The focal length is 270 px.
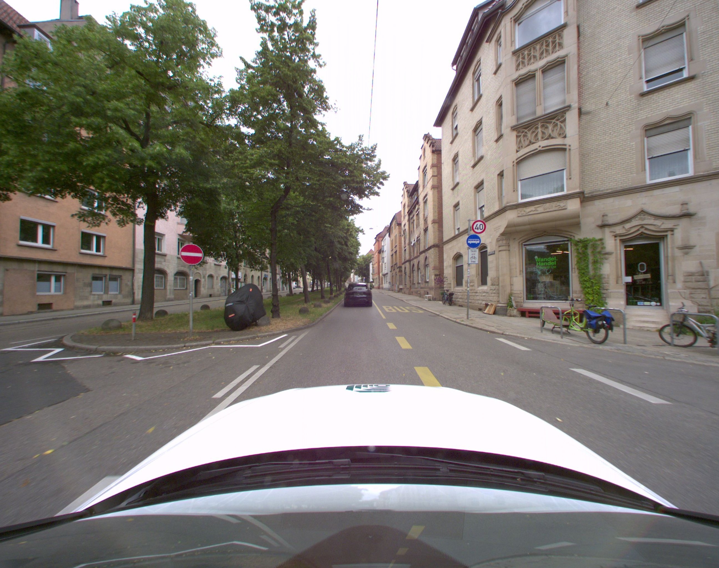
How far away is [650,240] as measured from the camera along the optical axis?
10064mm

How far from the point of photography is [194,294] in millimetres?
29766

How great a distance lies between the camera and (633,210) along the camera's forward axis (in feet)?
32.8

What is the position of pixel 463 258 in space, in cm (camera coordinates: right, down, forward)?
(630, -149, 1712)

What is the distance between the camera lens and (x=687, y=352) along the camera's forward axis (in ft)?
20.0

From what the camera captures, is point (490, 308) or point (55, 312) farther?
point (55, 312)

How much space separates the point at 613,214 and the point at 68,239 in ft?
95.4

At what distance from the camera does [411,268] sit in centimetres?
3534

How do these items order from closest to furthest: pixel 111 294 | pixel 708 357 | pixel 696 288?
pixel 708 357
pixel 696 288
pixel 111 294

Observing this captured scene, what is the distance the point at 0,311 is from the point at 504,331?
2375 cm

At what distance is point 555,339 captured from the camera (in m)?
7.45

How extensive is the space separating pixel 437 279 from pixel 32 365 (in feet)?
75.6

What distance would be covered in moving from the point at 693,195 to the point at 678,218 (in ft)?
2.56

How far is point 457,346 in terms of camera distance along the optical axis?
22.1 feet

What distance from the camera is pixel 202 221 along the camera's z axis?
467 inches

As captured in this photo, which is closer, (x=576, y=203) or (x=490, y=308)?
(x=576, y=203)

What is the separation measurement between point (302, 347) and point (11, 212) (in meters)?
19.5

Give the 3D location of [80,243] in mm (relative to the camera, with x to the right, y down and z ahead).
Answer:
(-18759, -2510, 17787)

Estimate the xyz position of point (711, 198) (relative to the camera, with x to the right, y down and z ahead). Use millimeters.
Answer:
(11350, -2700, 8810)

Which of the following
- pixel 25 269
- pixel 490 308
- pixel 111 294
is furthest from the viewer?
pixel 111 294

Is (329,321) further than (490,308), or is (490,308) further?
(490,308)

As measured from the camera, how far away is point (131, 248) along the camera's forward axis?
2165 centimetres

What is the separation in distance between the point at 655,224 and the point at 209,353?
14.8 meters
